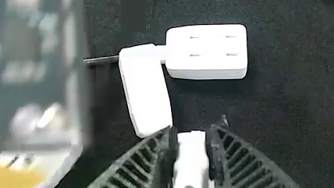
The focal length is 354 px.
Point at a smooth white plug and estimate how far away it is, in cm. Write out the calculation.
Position in the image: (191, 169)
Endpoints: (173, 171), (208, 171)
Span in pixels = 208 − 173 = 35 px
Real span ≈ 1.2 cm
Depth = focal length × real span / span in pixels = 354 × 1.2 / 35 = 12.1 cm
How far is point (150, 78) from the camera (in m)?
0.193
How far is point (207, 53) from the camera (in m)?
0.208
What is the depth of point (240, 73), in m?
0.213
